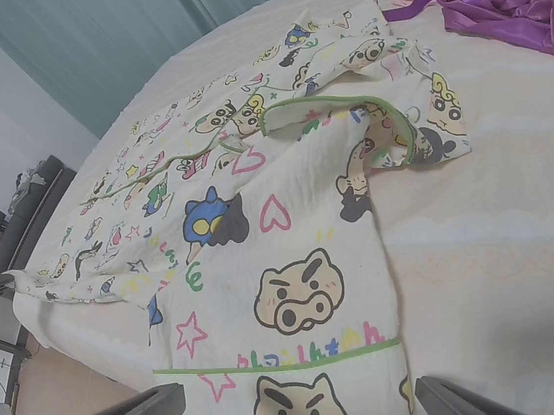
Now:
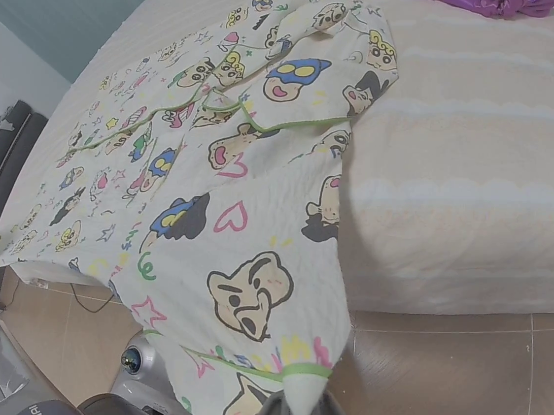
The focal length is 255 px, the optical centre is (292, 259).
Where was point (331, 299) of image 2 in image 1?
moved
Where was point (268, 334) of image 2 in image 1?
moved
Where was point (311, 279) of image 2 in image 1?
moved
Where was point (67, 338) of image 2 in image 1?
[87, 402]
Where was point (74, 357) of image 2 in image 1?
out of view
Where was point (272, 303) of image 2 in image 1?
moved
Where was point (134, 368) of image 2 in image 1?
out of view
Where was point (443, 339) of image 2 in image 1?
out of view
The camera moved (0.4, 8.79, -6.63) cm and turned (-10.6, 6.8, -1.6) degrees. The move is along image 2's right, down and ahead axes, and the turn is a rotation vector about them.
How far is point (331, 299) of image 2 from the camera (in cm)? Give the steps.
In image 1: it moved, so can't triangulate
Depth ≈ 9.9 cm
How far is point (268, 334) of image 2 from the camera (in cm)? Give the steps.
In image 1: it moved, so can't triangulate
Depth ≈ 9.9 cm
